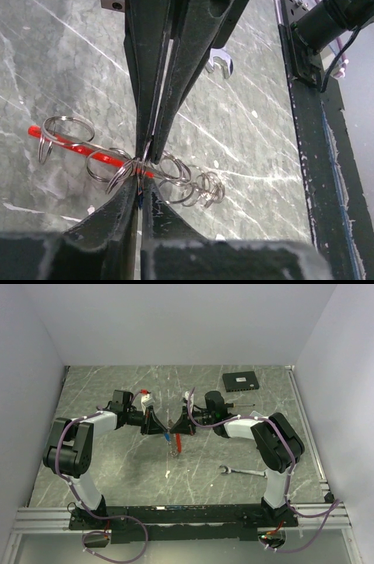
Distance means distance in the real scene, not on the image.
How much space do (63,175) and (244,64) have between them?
0.30 metres

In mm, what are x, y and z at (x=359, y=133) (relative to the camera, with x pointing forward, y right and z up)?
(506, 276, 10)

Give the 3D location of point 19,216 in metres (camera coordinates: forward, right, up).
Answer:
(0.191, -0.117, -0.053)

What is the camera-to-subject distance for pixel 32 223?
19.4 centimetres

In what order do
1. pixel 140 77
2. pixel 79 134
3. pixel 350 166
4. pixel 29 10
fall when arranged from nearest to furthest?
pixel 140 77 < pixel 79 134 < pixel 29 10 < pixel 350 166

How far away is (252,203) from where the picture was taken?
31.8 centimetres

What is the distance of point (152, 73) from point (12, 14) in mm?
207

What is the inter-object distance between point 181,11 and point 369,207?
424 millimetres

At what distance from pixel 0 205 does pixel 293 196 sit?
306 millimetres

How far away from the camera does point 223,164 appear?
0.32 metres

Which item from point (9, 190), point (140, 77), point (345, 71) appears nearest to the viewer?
point (140, 77)

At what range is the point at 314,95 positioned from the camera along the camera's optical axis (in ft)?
1.59

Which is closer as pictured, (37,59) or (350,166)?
(37,59)

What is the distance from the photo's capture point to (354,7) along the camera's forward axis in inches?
17.24

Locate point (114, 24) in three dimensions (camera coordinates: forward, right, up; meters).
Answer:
(0.316, -0.079, 0.127)

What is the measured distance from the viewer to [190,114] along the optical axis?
321 millimetres

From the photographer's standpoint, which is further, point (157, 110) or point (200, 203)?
point (200, 203)

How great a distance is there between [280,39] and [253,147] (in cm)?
24.2

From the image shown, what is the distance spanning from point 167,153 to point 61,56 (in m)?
0.13

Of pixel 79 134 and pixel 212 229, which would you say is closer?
pixel 79 134

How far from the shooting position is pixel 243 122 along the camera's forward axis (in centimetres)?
36.5

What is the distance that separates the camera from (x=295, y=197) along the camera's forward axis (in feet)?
1.18

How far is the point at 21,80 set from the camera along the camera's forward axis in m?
0.23
